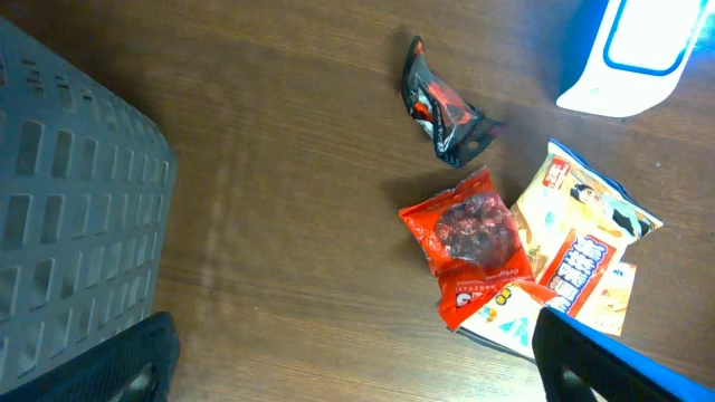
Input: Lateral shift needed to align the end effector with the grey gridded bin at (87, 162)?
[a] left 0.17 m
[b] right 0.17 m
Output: a
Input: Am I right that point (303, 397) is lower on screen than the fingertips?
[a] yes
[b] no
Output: a
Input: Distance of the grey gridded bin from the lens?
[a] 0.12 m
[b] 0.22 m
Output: b
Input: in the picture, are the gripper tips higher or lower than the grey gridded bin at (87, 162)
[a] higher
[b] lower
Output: b
